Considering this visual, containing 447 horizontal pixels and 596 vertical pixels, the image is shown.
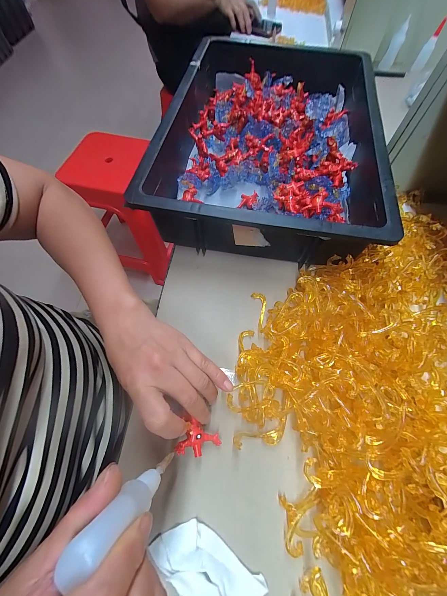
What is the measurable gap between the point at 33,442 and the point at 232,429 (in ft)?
0.597

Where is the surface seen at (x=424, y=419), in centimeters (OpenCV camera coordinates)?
(19.7, 11.9, 22.4)

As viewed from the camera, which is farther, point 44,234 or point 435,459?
point 44,234

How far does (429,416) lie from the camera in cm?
22.3

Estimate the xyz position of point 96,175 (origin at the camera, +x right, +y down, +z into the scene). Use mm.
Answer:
(-587, -566, 1126)

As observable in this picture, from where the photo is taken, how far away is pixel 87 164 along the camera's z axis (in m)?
1.105

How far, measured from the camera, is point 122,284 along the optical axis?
265mm

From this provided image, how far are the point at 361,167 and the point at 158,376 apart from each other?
40.1 cm

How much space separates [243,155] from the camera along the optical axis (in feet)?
1.325

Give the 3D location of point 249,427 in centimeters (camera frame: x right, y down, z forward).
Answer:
(2.9, 14.0, 25.3)

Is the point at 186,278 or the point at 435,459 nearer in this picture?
the point at 435,459

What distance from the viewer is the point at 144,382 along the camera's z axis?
0.197m

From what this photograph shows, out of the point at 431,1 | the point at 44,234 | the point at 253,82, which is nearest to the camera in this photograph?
the point at 44,234

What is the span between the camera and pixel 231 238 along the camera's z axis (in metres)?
0.309

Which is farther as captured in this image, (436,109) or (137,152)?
(137,152)

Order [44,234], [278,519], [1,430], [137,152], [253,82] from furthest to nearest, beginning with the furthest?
[137,152] > [253,82] > [44,234] > [278,519] > [1,430]

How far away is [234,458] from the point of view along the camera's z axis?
0.787 ft

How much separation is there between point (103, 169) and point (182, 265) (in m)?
1.035

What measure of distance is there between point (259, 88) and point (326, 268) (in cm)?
41.5

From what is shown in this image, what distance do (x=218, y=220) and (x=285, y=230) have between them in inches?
2.95

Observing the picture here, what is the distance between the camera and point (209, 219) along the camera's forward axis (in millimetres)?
265

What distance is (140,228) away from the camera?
91.3 centimetres

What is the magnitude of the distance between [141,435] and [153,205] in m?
0.240
